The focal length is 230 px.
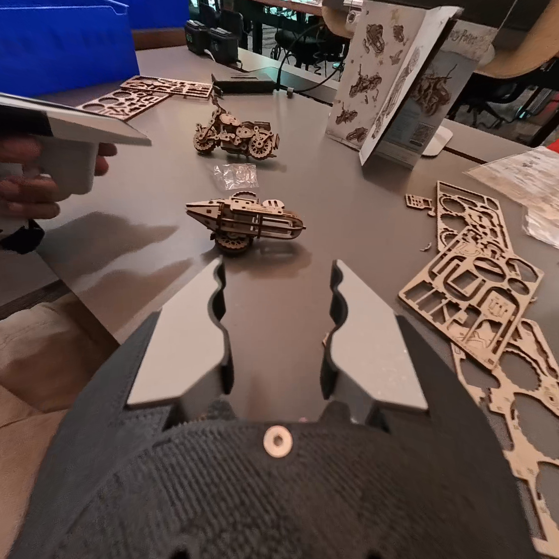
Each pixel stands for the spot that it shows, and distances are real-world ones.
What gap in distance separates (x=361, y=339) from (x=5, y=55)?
0.64 meters

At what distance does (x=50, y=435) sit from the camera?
18.9cm

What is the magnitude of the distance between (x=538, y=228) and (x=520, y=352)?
8.98 inches

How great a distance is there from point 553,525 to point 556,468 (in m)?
0.04

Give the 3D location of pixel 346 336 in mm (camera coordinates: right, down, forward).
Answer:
(23, 19, 80)

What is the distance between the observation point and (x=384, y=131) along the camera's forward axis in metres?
0.31

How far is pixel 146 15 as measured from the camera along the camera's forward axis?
2.114 ft

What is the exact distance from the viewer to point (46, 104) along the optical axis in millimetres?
183

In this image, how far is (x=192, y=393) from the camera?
0.209 feet

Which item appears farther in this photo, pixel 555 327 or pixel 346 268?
pixel 555 327

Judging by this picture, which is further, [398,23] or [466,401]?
[398,23]

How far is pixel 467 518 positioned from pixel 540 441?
212 millimetres

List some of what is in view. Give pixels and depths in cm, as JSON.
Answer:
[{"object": "half-built sidecar", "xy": [245, 222], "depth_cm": 22.1}, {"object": "finished wooden motorcycle", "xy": [235, 140], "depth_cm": 33.3}, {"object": "small plastic bag", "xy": [237, 175], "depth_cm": 31.8}, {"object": "table", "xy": [302, 187], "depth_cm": 32.8}]

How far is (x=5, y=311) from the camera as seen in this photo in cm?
64.4

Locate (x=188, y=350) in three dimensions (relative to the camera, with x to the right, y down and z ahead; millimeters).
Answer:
(-29, 23, 75)

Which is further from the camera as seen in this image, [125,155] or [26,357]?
[125,155]

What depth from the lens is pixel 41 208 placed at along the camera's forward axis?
201 mm

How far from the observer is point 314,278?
0.23 m
